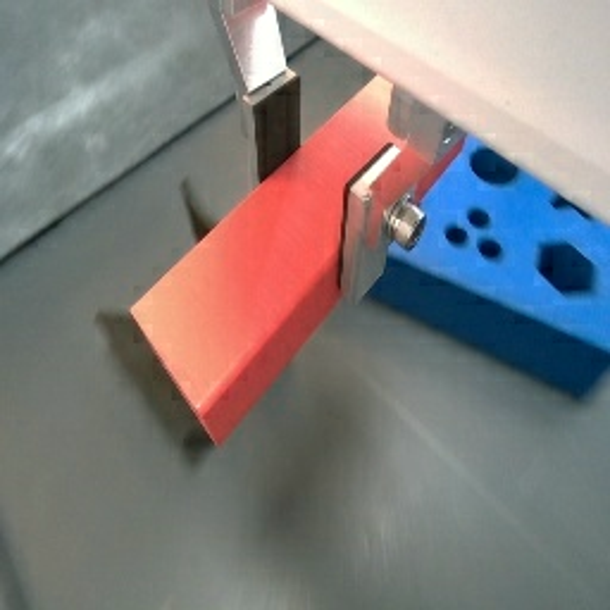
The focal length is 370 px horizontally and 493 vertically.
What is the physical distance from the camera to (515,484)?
0.26m

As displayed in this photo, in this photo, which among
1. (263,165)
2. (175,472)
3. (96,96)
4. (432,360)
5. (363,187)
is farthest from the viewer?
(96,96)

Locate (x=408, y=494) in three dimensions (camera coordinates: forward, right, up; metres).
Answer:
(0.258, 0.077, -0.099)

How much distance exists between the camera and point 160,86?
0.45 m

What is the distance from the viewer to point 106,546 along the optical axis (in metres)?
0.25

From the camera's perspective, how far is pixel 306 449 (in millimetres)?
277

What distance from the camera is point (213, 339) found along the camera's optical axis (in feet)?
0.36

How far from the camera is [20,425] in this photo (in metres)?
0.30

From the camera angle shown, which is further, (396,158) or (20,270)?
(20,270)

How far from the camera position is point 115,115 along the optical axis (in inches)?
16.88

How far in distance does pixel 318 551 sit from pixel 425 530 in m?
0.07

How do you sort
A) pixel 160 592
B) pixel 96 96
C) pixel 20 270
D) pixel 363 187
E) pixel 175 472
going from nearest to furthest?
1. pixel 363 187
2. pixel 160 592
3. pixel 175 472
4. pixel 20 270
5. pixel 96 96

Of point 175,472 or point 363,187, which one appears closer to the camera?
point 363,187

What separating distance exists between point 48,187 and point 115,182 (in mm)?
67

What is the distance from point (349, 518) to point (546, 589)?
0.12m

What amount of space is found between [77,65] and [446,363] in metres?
0.45

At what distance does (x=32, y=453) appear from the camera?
0.29 metres

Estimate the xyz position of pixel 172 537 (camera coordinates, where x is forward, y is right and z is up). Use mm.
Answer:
(253, -86, -120)

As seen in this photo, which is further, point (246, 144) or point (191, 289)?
point (246, 144)

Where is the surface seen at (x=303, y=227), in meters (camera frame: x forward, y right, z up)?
(0.127, 0.002, 0.020)

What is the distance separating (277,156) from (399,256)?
175 mm

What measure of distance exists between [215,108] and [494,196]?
348 millimetres

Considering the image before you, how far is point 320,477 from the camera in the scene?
267mm
